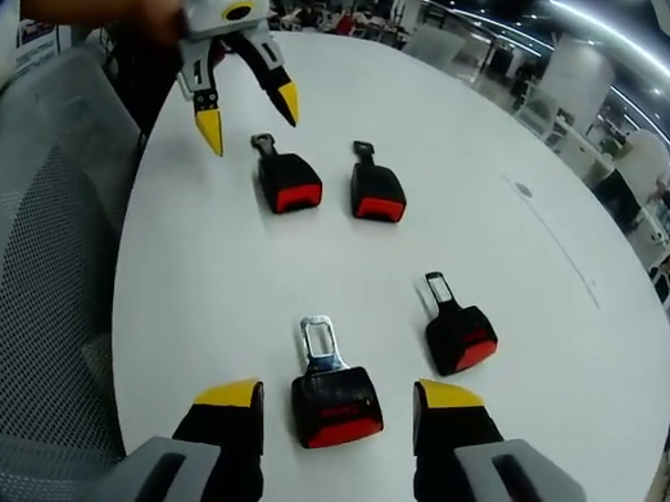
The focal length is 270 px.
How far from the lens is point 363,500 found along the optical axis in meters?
0.119

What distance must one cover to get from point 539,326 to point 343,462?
0.263 meters

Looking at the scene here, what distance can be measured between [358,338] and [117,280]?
21.3 cm

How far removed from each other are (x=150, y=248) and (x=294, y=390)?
181 mm

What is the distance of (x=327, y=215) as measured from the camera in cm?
27.7

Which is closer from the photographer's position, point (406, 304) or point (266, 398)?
point (266, 398)

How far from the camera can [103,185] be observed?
0.756 ft

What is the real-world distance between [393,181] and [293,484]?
0.939 ft

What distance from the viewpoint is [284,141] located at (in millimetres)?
358

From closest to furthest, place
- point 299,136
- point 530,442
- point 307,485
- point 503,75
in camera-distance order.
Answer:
point 307,485, point 530,442, point 299,136, point 503,75

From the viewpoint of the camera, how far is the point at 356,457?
0.139m

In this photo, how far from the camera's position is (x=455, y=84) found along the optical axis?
3.092 feet

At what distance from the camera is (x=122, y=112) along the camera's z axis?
0.254 meters

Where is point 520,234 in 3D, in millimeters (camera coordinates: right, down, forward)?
(288, -31, 352)

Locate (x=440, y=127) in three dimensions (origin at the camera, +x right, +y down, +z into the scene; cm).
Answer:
(22.7, -26.8, 51.3)

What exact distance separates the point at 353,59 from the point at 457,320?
96.1 cm

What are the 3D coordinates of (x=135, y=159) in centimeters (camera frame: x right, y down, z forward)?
(-28.0, -13.6, 29.5)

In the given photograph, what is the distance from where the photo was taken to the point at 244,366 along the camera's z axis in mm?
166

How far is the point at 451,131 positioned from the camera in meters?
0.515

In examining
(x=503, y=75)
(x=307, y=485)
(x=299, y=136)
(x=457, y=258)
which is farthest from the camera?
(x=503, y=75)

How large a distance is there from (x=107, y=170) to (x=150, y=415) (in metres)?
0.291

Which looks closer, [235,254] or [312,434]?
[312,434]

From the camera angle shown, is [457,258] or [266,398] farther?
[457,258]
